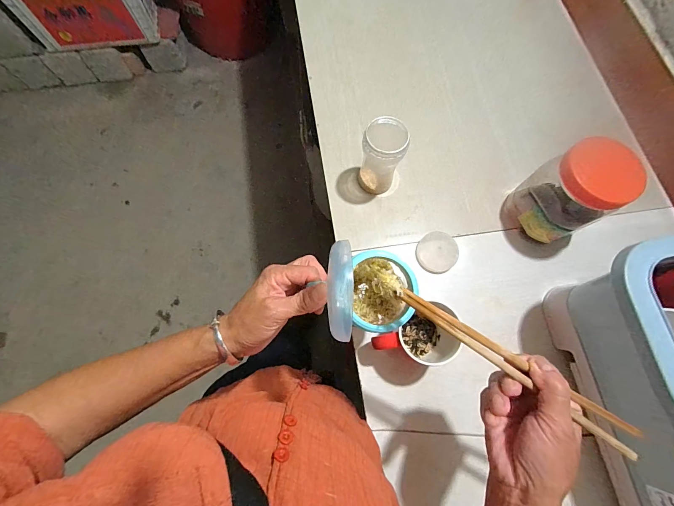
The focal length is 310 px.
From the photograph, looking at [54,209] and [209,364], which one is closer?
[209,364]

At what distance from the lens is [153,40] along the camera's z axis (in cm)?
141.0

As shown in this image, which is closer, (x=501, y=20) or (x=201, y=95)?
(x=501, y=20)

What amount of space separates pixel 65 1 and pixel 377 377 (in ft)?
6.004

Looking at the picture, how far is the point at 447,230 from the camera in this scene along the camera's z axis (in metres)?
0.497

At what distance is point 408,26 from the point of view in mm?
642

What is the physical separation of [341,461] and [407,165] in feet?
1.442

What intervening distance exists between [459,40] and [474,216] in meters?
0.403

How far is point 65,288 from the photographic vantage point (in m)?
1.225

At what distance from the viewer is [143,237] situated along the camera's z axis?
1.278 m

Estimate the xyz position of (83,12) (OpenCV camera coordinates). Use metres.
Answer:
(-1.053, -0.999, 1.289)

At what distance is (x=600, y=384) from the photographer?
39.1cm

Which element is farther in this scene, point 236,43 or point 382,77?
point 236,43

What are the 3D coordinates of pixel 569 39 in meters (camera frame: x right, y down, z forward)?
(0.482, -0.442, 0.645)

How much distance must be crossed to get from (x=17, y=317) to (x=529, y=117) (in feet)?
5.808

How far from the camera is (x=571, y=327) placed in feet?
1.399

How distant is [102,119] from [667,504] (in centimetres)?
205.4

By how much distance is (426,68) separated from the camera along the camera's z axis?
0.604 m

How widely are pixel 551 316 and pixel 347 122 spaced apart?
1.484 ft

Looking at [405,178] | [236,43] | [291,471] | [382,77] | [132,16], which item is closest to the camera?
[291,471]

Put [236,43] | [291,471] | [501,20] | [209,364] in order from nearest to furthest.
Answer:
[291,471]
[209,364]
[501,20]
[236,43]

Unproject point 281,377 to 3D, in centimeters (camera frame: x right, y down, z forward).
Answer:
(-7.5, 16.8, 42.2)

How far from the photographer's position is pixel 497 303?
0.464 meters
